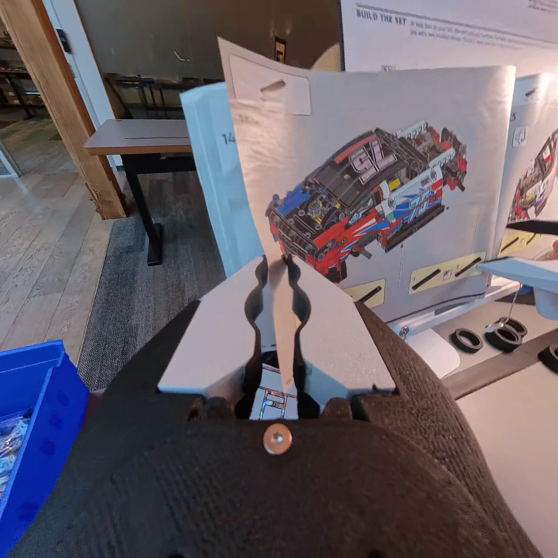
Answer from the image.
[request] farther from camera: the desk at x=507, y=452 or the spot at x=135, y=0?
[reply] spot at x=135, y=0
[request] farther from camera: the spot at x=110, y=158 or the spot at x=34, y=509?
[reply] spot at x=110, y=158
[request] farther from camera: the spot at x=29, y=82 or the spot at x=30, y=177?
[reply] spot at x=29, y=82
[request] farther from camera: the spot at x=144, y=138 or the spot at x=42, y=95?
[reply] spot at x=42, y=95
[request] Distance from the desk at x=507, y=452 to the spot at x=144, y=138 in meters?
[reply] 1.62
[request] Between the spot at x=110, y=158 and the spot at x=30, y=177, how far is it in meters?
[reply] 0.82
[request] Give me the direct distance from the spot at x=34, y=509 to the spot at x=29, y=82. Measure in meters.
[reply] 6.94
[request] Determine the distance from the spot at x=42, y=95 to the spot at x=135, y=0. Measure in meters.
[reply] 1.66
